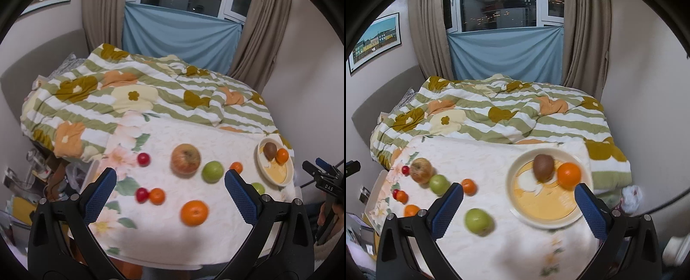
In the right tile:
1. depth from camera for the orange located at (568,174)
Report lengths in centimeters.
26.4 centimeters
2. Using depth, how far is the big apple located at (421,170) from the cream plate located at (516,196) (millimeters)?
248 millimeters
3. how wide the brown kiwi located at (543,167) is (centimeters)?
5.0 centimeters
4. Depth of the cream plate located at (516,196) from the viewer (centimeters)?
27.8 centimeters
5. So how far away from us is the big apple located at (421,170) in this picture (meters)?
0.268 meters
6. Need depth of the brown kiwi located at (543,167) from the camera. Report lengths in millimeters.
286 millimeters
